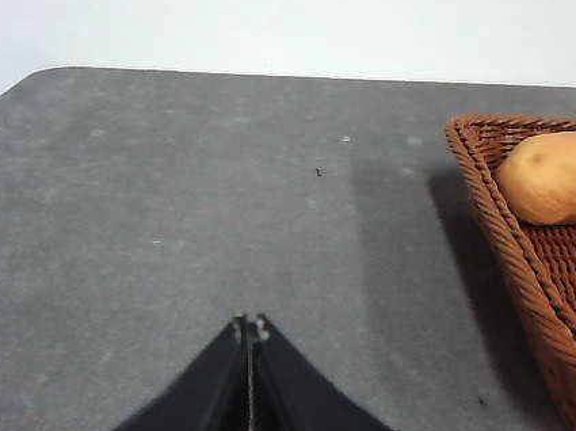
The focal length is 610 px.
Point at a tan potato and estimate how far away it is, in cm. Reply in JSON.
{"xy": [563, 176], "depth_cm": 38.6}
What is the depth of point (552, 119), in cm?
45.6
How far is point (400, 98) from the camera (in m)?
0.69
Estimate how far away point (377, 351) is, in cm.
32.1
